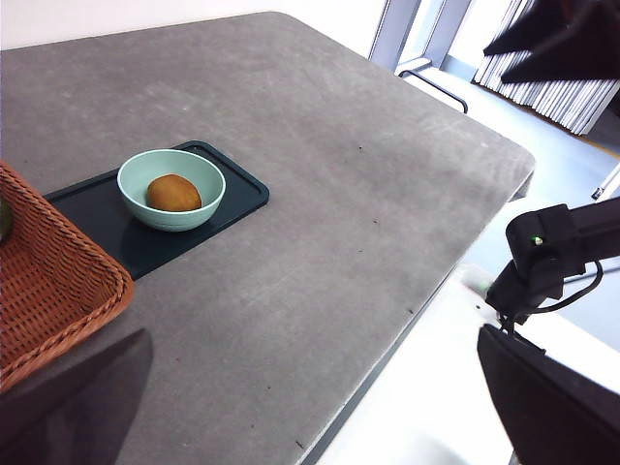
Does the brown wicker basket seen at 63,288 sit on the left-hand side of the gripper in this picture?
yes

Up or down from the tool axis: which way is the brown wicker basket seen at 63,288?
Down.

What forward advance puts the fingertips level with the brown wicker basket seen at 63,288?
Roughly 28.6 cm.

